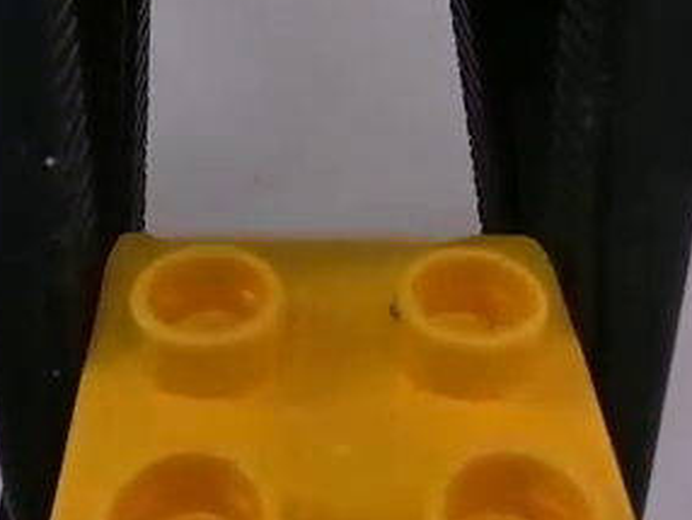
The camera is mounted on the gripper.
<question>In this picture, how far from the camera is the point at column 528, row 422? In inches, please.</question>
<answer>2.5</answer>
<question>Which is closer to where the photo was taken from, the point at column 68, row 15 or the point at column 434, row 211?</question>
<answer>point at column 68, row 15</answer>
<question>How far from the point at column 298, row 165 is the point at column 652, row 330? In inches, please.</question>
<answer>4.2</answer>
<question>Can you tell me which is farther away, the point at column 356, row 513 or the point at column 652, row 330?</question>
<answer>point at column 652, row 330</answer>
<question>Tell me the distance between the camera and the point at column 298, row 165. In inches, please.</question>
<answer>6.9</answer>
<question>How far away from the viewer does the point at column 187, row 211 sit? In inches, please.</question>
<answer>6.4</answer>
